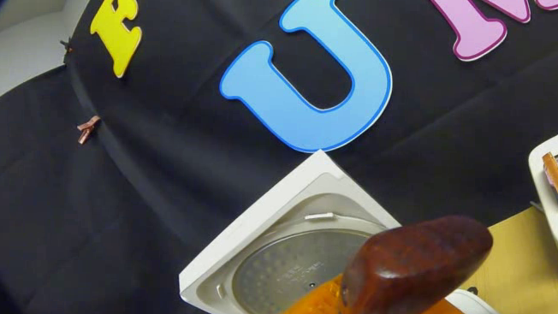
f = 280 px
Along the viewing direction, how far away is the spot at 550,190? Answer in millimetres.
The camera is 215 mm from the spot at 550,190.
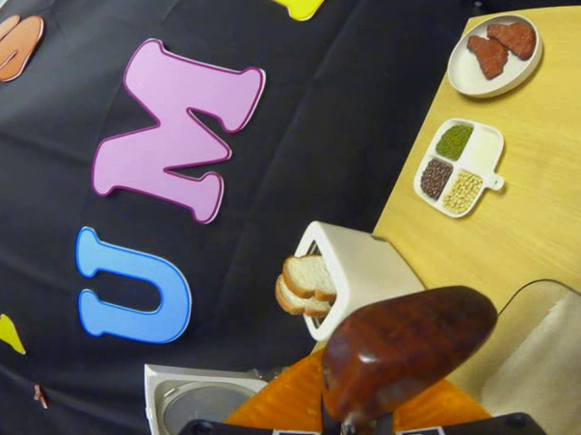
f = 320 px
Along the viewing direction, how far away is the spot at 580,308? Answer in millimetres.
The camera is 208 mm from the spot at 580,308.
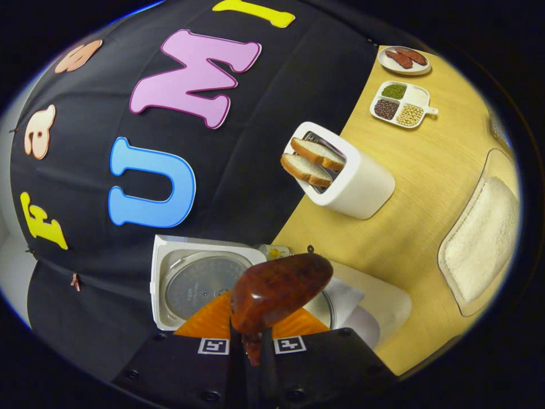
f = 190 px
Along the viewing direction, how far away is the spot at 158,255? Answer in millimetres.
The camera is 225 mm from the spot at 158,255.
